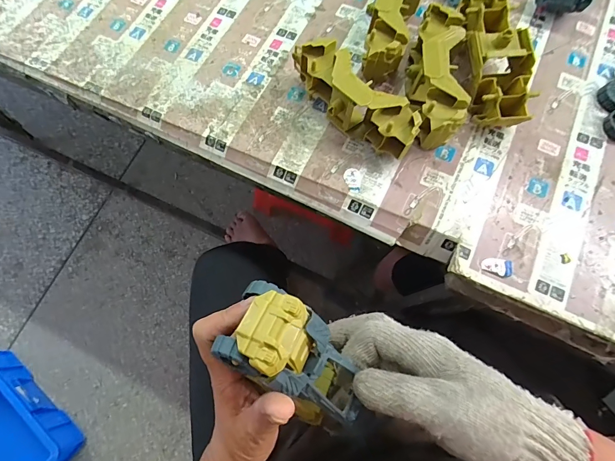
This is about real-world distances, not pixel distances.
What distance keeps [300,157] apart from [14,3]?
508 millimetres

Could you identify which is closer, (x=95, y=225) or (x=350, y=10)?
(x=350, y=10)

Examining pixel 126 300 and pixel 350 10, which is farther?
pixel 126 300

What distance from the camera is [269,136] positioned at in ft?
1.368

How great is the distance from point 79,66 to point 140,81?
94mm

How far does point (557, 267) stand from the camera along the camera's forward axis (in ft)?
1.246

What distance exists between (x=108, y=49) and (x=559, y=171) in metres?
0.584

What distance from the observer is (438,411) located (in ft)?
0.777

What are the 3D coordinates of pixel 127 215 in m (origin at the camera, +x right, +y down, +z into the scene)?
(-0.613, -0.052, 1.116)

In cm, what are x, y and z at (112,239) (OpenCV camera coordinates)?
(-64.9, 2.8, 109.0)

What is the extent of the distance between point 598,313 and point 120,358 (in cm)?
108.4

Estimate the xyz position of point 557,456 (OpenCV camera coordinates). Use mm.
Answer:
(157, 144, 237)

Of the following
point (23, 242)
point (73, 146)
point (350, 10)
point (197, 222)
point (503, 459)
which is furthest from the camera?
point (73, 146)

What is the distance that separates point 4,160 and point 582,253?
5.288 ft

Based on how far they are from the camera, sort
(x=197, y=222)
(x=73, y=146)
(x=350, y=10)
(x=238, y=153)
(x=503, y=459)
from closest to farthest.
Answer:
(x=503, y=459) < (x=238, y=153) < (x=350, y=10) < (x=197, y=222) < (x=73, y=146)

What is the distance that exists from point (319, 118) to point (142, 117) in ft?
0.749

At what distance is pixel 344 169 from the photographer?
40.6 cm

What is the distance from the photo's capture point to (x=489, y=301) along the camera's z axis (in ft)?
1.256

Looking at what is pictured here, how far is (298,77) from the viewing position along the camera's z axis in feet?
1.456

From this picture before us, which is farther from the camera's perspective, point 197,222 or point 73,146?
point 73,146

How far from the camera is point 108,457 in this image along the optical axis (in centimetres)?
90.9

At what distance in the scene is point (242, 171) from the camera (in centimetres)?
41.9

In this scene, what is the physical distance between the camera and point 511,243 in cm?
38.7
